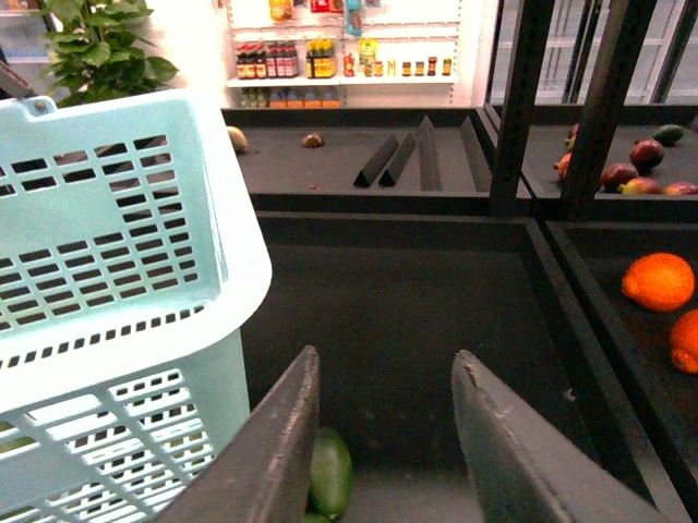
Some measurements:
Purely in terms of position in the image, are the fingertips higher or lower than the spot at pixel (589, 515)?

higher

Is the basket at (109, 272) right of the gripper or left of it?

left

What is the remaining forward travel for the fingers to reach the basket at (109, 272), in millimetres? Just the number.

267

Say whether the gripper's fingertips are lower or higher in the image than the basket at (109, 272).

lower

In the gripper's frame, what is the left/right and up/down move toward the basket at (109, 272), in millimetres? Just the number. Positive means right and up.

(-231, -136)

